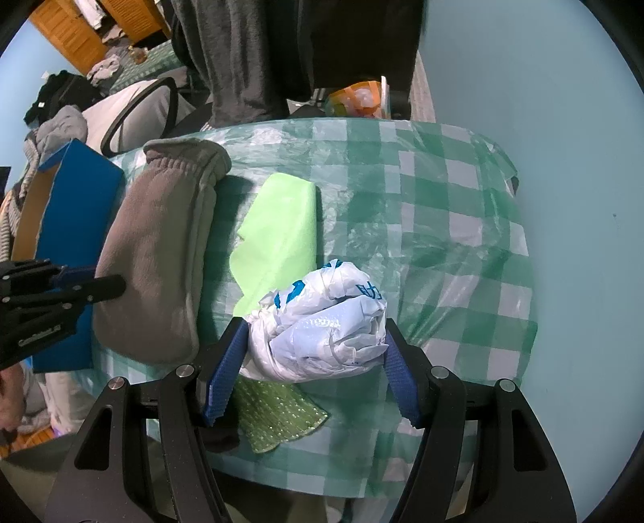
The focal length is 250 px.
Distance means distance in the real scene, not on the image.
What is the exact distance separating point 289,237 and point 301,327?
0.111 meters

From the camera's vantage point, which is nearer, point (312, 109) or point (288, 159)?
point (288, 159)

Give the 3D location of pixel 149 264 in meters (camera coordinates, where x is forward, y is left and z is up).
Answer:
(0.170, 0.130, -0.004)

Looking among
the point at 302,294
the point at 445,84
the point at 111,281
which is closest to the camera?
the point at 302,294

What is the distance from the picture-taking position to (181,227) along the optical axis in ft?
0.615

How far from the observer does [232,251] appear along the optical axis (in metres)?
0.223

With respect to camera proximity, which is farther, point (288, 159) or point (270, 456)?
point (288, 159)

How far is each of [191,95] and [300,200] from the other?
1.496 m

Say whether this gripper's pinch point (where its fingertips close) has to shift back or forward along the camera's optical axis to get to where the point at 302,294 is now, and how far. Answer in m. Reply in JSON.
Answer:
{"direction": "back", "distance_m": 0.025}

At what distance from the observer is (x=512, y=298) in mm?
167

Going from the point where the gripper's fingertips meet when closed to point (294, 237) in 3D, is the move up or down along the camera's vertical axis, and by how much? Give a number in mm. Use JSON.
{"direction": "up", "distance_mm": 55}

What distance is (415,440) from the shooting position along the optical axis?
0.521 ft

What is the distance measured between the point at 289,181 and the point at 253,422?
0.220m

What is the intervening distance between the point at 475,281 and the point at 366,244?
10.3 centimetres

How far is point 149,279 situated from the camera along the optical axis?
0.557ft

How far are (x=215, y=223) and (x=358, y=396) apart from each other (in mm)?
205

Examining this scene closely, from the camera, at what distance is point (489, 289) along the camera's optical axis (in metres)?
0.175

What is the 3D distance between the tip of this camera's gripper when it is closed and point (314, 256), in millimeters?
77

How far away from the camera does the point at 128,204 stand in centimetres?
16.7

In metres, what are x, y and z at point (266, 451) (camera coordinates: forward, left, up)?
(0.176, 0.041, -0.176)

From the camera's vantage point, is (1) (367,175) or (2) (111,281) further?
(1) (367,175)

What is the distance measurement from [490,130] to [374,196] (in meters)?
0.240

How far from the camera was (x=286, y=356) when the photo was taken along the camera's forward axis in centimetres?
9.8

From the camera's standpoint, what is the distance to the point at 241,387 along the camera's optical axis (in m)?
0.182

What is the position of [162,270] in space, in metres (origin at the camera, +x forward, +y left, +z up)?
(0.176, 0.121, -0.008)

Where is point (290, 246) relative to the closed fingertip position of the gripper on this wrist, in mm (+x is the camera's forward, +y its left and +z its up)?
(65, 17, 48)

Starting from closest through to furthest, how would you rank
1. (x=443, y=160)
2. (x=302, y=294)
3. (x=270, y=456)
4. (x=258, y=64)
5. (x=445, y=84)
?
(x=302, y=294), (x=270, y=456), (x=443, y=160), (x=258, y=64), (x=445, y=84)
